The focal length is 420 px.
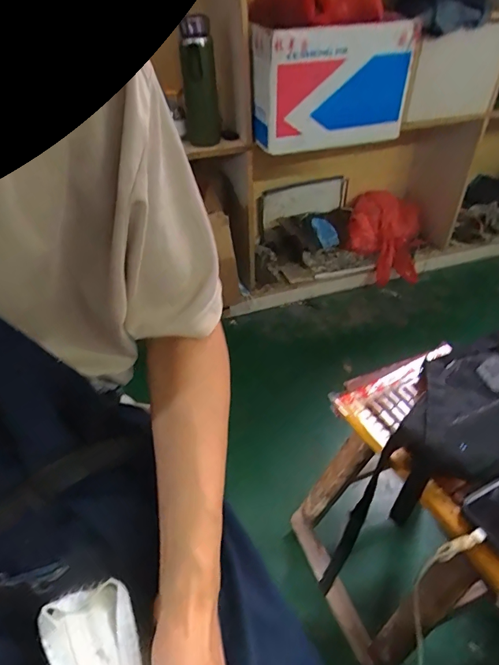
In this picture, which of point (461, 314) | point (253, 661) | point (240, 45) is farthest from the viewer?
point (461, 314)

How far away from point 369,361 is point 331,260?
0.453 metres

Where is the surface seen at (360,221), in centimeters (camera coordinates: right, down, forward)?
(42.4, -42.6, 161.6)

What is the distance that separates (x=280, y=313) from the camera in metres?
1.571

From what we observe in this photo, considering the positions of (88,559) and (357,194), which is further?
(357,194)

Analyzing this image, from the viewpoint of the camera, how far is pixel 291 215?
1.678 meters

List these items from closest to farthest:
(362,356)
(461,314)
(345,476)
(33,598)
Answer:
1. (33,598)
2. (345,476)
3. (362,356)
4. (461,314)

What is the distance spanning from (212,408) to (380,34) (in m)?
1.030

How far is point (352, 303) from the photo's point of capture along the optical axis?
60.55 inches

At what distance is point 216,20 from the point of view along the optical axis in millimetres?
1012

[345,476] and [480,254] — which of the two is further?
[480,254]

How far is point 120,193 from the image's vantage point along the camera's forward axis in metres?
0.266

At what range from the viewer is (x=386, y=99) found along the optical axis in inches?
42.06

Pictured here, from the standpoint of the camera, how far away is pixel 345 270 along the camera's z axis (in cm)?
153.1

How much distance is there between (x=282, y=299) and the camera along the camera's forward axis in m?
1.510

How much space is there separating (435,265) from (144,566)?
1.762m

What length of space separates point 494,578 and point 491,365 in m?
0.295

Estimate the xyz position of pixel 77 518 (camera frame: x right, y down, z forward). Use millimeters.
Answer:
(-145, 157, 356)

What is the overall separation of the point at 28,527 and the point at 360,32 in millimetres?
1168

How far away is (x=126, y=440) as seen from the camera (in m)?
0.429

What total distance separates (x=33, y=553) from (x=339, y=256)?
4.788ft

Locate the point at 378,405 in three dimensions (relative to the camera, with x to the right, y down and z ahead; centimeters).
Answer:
(20.5, 11.6, 67.2)

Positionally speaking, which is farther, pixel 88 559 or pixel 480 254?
pixel 480 254
